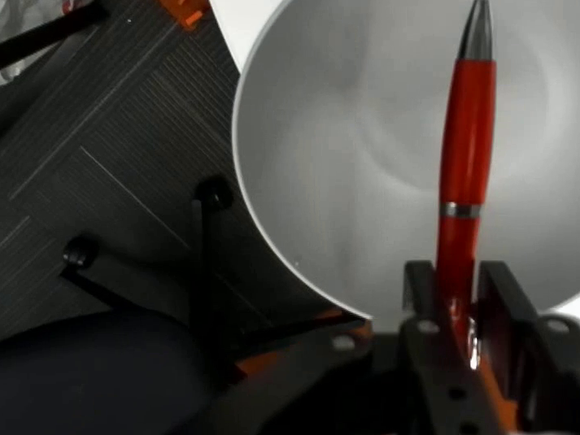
Q1. Give a pixel on a pen, and its distance along the optical axis in centimeters.
A1. (468, 137), 15 centimeters

Q2. Is the bowl seen at (325, 145) nearer the camera than the point at (477, 384), or is it the reverse?
A2. The point at (477, 384).

Q3. In this picture, how far from the camera is the point at (304, 345)? A rough figure will do.
A3. 12 centimeters.

